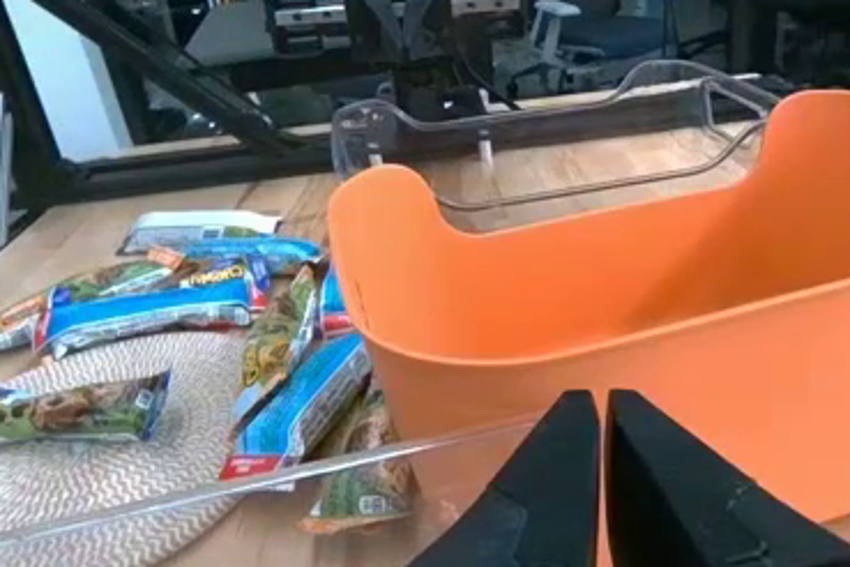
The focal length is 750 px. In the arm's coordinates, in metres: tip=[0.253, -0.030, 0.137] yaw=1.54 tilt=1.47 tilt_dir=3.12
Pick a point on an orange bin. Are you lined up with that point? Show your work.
Orange bin: pixel (832, 321)
Where the gripper would land, going straight down: below the picture
Offset right in the picture ≈ 0.072 m
Offset up in the picture ≈ 0.100 m
Picture right, in the arm's axes = (cos(yaw), sin(yaw)) = (cos(1.54), sin(1.54)) = (0.031, 1.000)
Picture up, in the arm's axes = (-sin(yaw), cos(yaw)) = (-1.000, 0.031)
Move = offset right * picture right + offset up * picture up = 0.072 * (0.031, 1.000) + 0.100 * (-1.000, 0.031) = (-0.098, 0.075) m
New position = tip + move = (0.253, -0.030) + (-0.098, 0.075) = (0.155, 0.045) m
Length of the move = sqrt((-0.098)^2 + 0.075^2) = 0.123 m
Lined up (within 0.02 m)? 0.123 >= 0.02, so no
